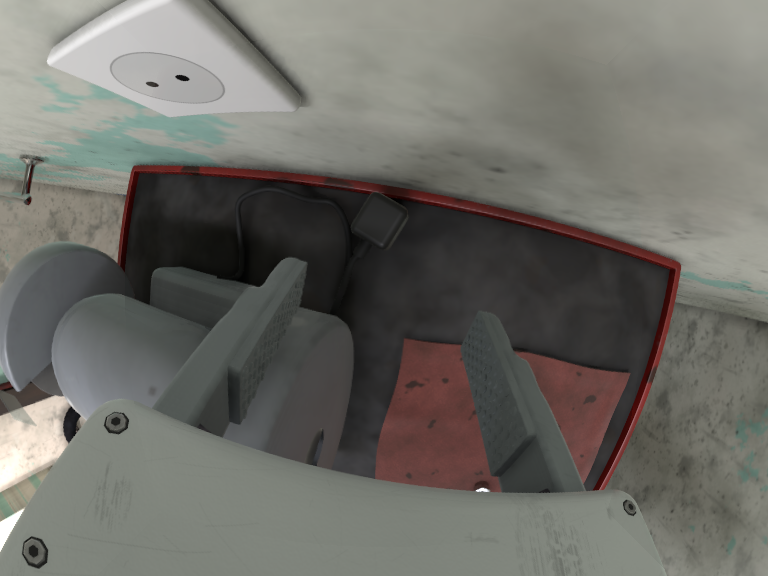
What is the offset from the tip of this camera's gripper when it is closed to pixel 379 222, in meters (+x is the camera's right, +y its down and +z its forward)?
(-0.006, -0.059, 0.113)

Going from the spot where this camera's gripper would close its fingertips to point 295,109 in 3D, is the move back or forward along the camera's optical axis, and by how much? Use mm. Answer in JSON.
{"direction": "back", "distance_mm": 24}

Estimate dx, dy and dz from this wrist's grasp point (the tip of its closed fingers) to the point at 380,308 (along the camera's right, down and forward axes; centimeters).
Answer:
(-0.5, 1.3, 16.2)

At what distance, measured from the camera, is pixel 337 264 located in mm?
312

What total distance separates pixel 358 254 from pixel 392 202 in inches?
1.99

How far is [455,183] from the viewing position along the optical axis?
236 mm

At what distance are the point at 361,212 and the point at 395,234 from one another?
33 millimetres

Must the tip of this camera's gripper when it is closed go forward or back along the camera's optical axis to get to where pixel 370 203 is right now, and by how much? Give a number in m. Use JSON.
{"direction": "forward", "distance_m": 0.113}

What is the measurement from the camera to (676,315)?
0.86 metres

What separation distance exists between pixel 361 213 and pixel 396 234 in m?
0.03

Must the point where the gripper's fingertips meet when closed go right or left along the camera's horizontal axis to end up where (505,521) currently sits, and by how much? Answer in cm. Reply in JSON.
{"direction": "right", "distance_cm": 1.7}

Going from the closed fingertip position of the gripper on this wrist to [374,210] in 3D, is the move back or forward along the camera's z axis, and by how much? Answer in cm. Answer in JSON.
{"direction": "forward", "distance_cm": 11.3}

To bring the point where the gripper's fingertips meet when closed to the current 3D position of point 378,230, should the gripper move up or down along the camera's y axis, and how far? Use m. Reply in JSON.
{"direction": "up", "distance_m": 0.052}

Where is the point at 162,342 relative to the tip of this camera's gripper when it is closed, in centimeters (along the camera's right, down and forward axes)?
(-14.9, 2.9, 3.6)

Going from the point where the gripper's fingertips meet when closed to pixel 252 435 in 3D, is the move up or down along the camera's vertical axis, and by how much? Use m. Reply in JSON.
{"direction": "down", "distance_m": 0.053}

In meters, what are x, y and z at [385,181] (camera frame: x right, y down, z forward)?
(0.001, -0.095, 0.283)

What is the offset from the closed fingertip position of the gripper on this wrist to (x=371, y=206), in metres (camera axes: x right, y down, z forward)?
(-0.012, -0.072, 0.113)

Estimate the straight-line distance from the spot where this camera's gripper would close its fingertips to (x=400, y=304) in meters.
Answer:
0.16

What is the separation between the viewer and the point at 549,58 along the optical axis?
0.07m

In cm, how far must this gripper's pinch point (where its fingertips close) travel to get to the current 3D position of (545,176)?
11.4
